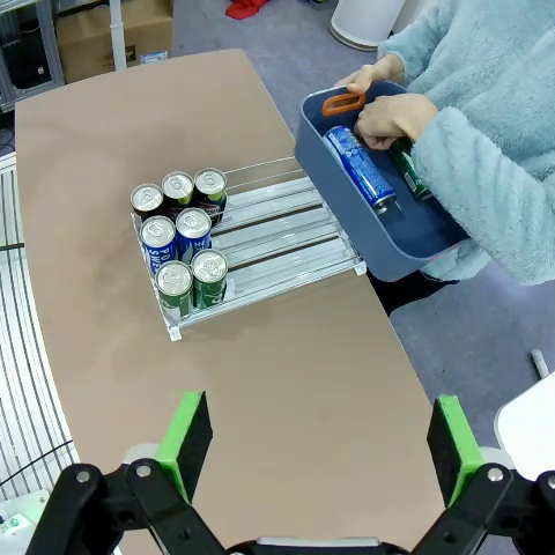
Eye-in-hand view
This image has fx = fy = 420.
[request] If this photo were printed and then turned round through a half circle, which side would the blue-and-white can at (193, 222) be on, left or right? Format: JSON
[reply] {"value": "right"}
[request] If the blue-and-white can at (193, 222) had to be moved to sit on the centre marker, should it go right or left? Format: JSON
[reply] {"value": "right"}
